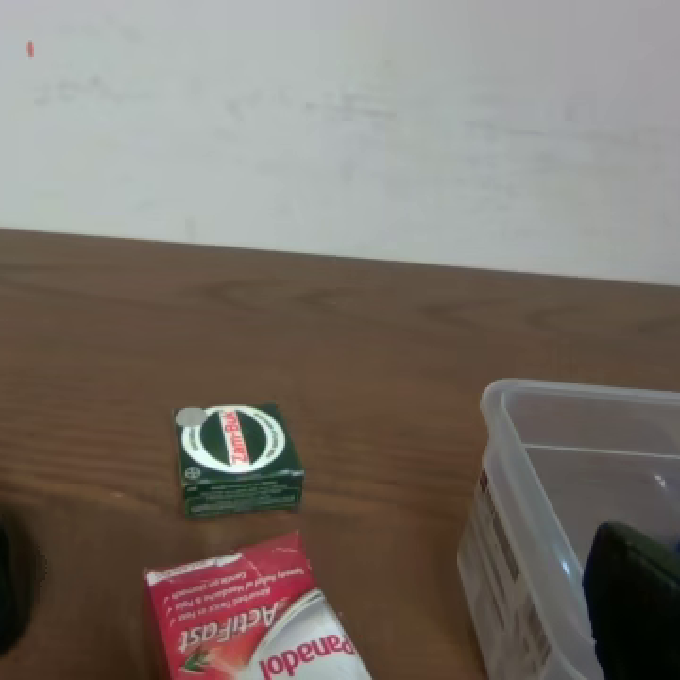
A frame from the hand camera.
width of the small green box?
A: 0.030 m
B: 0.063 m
B: 0.063 m
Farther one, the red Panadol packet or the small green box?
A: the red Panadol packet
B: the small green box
B: the small green box
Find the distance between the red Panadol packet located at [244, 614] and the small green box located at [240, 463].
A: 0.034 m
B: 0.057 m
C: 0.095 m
C: 0.095 m
